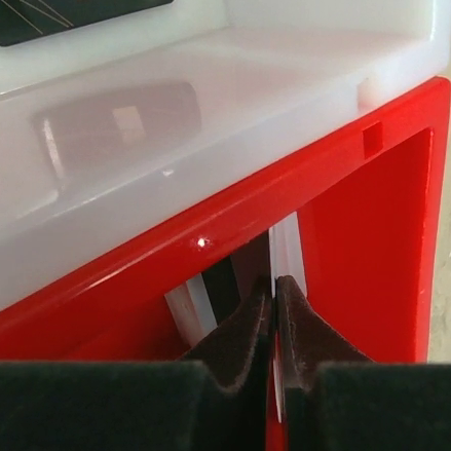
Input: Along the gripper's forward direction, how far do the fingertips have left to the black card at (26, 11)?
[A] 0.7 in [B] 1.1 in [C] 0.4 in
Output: B
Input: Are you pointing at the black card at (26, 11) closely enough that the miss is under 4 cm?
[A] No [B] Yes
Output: A
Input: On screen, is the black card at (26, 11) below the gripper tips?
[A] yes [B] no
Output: B
